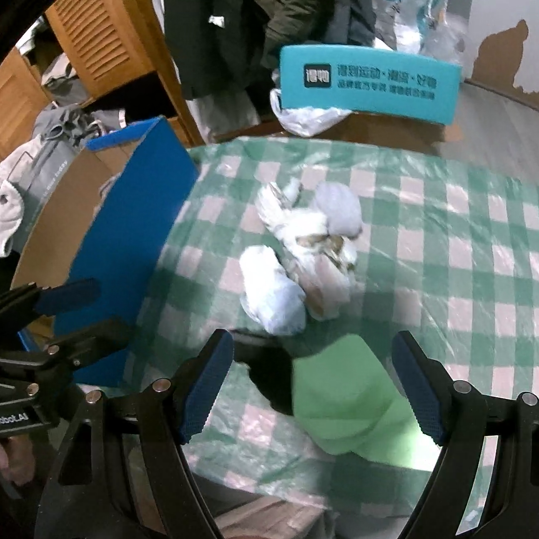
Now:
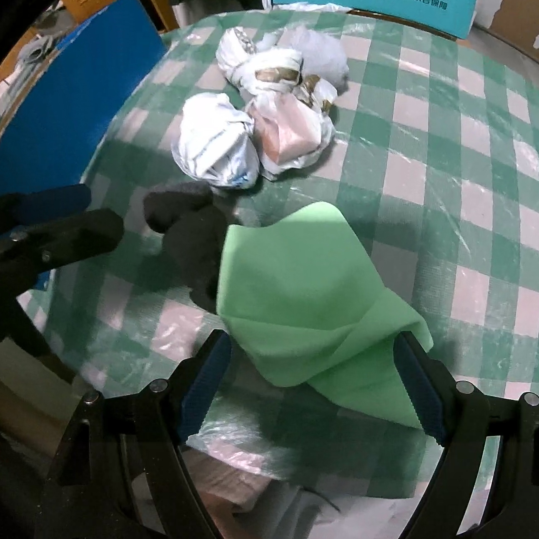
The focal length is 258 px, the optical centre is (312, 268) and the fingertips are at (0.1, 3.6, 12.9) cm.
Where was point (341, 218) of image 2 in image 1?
[364, 344]
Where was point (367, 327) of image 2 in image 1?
[389, 416]
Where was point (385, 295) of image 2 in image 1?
[398, 394]
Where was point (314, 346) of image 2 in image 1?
[355, 430]
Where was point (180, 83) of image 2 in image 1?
[224, 223]
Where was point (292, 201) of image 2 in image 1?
[330, 335]
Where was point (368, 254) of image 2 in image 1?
[384, 367]
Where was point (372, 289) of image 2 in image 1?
[390, 391]
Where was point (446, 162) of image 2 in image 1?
[437, 286]
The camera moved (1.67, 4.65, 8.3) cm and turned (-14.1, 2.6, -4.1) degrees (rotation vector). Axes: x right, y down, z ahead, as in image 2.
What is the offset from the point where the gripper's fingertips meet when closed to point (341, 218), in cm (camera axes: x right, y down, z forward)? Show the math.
Match in image 1: (364, 344)
Lens distortion: too large to triangulate
Estimated depth ≈ 15.5 cm
Right of the camera = (x − centre x) × depth ÷ focal length = (341 − 312) × 15.5 ÷ 258 = 1.7 cm
Down from the camera = (y − centre y) × depth ÷ focal length = (218 − 268) × 15.5 ÷ 258 = -3.0 cm
Offset = (right, down, depth) − fingertips = (1.7, -3.0, 15.5) − (0.1, 3.6, 12.9) = (1.6, -6.6, 2.6) cm
Between the fingers? no
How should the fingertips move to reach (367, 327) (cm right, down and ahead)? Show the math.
Match in image 1: (389, 416)
Lens distortion: too large to triangulate
Estimated depth ≈ 11.0 cm
Right of the camera ≈ 2.5 cm
Down from the camera ≈ 2.6 cm
Offset = (right, down, depth) − fingertips = (2.5, 2.6, 11.0) − (0.1, 3.6, 12.9) = (2.4, -1.0, -1.9) cm
Between the fingers? maybe
